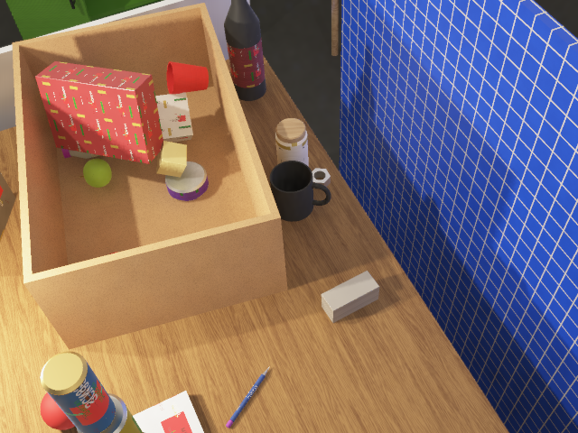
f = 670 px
the box near <101, 111> depth from viewpoint - 4.1 ft
the block near <349, 296> distance to camera - 3.8 ft
the point at <274, 234> observed depth - 3.6 ft
depth to the cube near <172, 159> - 4.3 ft
dist the block near <349, 296> to the can near <188, 183> - 1.4 ft
depth of the can near <188, 183> - 4.4 ft
